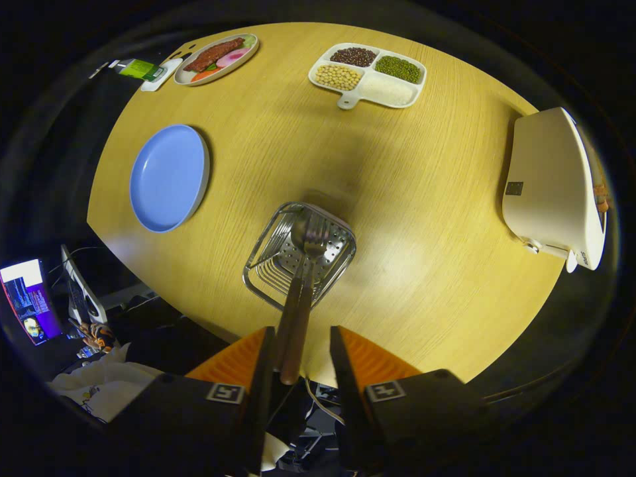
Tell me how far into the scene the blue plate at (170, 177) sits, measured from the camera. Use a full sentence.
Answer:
From the viewpoint of this photo, the blue plate at (170, 177) is 12 inches away.
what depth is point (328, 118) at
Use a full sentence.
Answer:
The distance from the camera to point (328, 118) comes out to 10 inches.
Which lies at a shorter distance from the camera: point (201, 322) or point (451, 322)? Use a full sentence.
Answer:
For point (201, 322) versus point (451, 322), closer to the camera is point (451, 322).
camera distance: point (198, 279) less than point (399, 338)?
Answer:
no
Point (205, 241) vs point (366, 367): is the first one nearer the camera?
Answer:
no
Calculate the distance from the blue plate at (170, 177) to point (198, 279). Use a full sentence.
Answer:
The vector from the blue plate at (170, 177) to point (198, 279) has a length of 9 inches.
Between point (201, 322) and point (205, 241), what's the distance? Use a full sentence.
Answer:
The straight-line distance between point (201, 322) and point (205, 241) is 8 inches.
